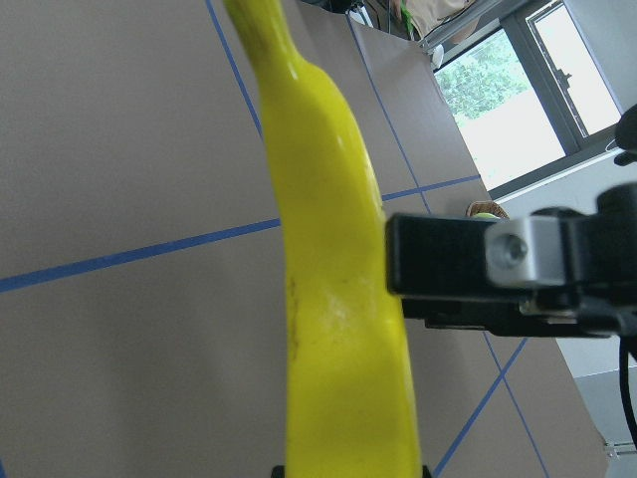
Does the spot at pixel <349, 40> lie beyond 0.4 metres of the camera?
Yes
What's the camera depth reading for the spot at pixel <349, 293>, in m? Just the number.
0.149
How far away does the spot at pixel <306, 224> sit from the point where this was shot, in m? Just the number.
0.158
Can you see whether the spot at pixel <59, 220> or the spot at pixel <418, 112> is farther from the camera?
spot at pixel <418, 112>
